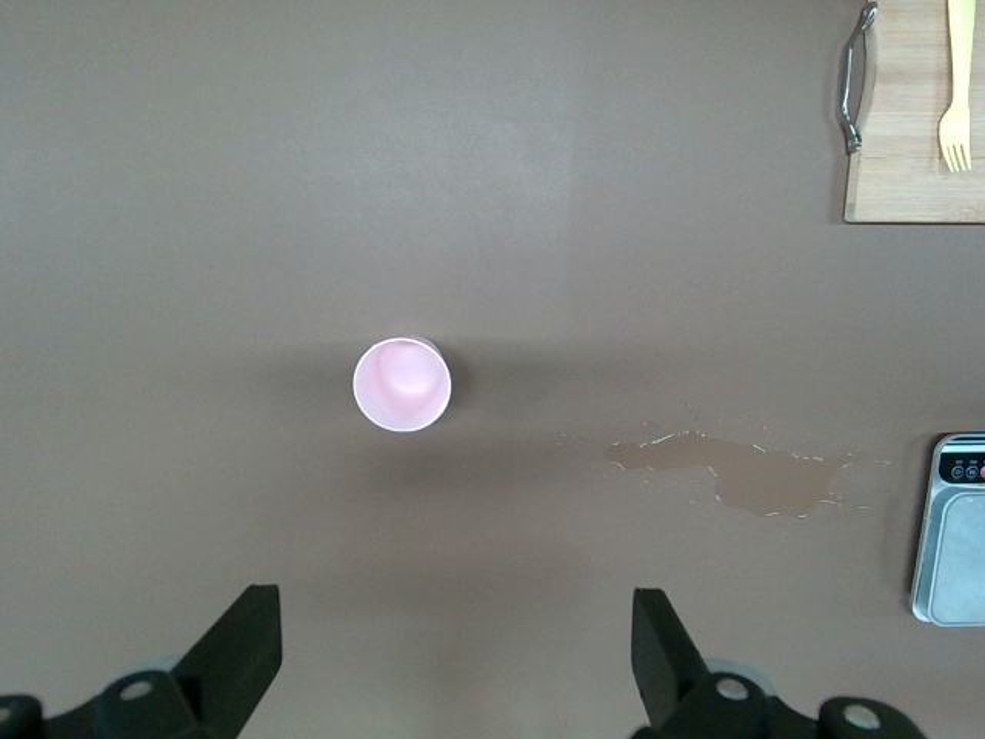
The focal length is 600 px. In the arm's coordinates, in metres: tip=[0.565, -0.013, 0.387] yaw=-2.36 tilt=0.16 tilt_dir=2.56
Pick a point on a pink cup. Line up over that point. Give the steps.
Pink cup: pixel (402, 381)
Where the gripper would land: (471, 341)
Gap right in the image ~ -0.064 m
Gap up in the image ~ -0.033 m
Image right, in the arm's axes = (cos(yaw), sin(yaw)) = (cos(-2.36), sin(-2.36)) = (-0.710, -0.704)
Image up, in the arm's axes = (-sin(yaw), cos(yaw)) = (0.704, -0.710)
Move = gap right * image right + gap up * image up = -0.064 * (-0.710, -0.704) + (-0.033) * (0.704, -0.710) = (0.022, 0.068) m
Target = tip + move = (0.565, -0.013) + (0.022, 0.068) = (0.587, 0.055) m
Distance to move = sqrt(0.022**2 + 0.068**2) = 0.071 m
Lined up before the move (within 0.02 m)? 0.071 >= 0.02, so no
